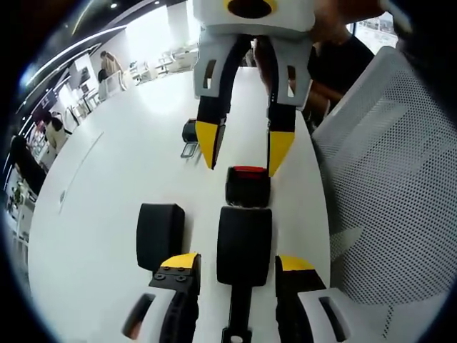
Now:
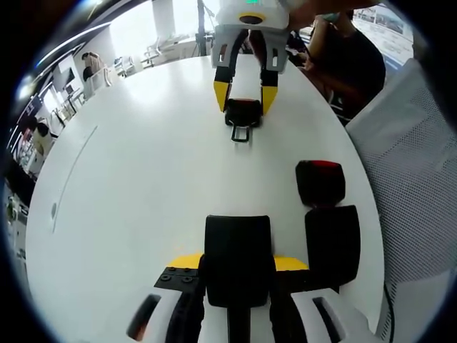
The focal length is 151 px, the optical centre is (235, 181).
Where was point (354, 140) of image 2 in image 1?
[318, 149]
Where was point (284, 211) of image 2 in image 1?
[209, 207]
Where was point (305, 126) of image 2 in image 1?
[261, 135]
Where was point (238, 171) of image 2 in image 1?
[184, 173]
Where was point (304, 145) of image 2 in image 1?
[251, 152]
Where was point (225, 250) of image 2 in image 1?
[146, 222]
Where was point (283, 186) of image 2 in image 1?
[214, 187]
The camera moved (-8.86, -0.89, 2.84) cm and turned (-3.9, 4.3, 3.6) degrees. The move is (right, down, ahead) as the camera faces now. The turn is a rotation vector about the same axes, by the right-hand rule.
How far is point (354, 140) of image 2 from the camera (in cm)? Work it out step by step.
In image 1: (318, 149)
Lens distortion: too large to triangulate
Depth by eye ≈ 19.9 cm
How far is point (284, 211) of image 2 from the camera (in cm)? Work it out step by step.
In image 1: (209, 207)
Lens distortion: small
Without the rotation = (209, 207) rotated by (3.9, -4.3, -3.6) degrees = (199, 199)
Shift in x = 199 - 284 = -85 px
Pixels from centre = 199 - 235 = -36 px
Depth = (focal length · move right - pixels from centre · move ahead) / shift = (151 · (-8.86) - (-36) · 2.84) / (-85) = (-1337.86 - (-102.24)) / (-85) = -1235.62 / (-85) = 14.5 cm
